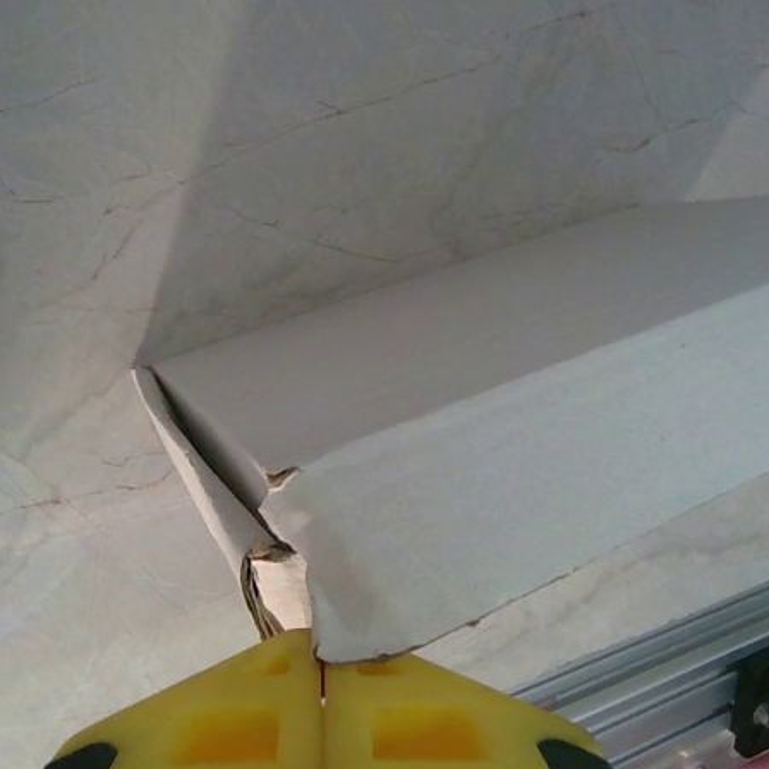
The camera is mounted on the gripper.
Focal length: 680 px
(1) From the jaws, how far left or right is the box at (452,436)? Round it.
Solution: right: 2 cm
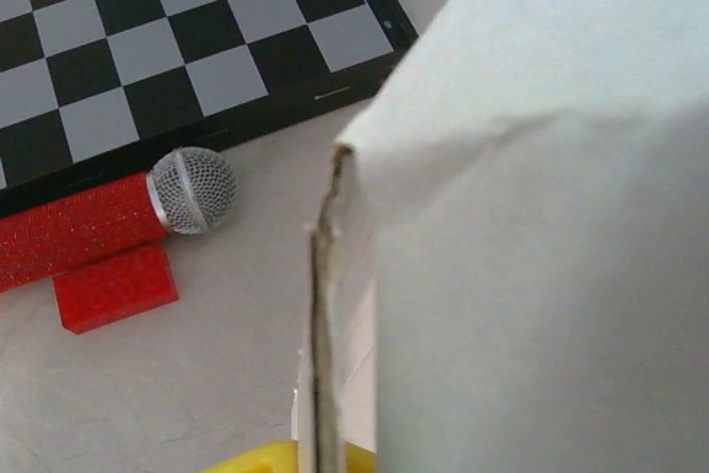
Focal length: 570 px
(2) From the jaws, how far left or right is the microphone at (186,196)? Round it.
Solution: left: 6 cm
